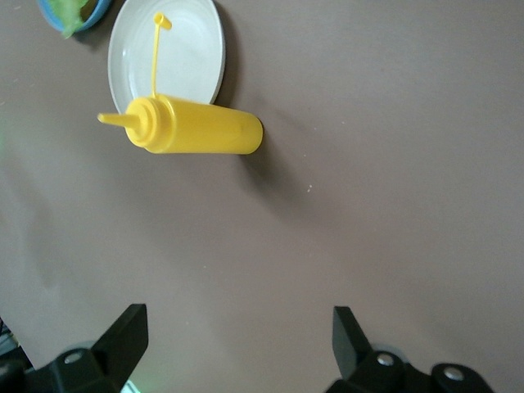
1. In this picture, the plate at (191, 48) is left of the gripper or right? Tell me briefly.
I'm going with left.
2. In this picture, the yellow plastic squeeze bottle is left of the gripper or right? Tell me briefly.
I'm going with left.
3. Tool tip moves 14 centimetres along its heading. Still short of the yellow plastic squeeze bottle afterwards?
no
4. In the direction the gripper is pointing, how far off is the plate at (191, 48)? Tell me briefly.
Still 25 centimetres.
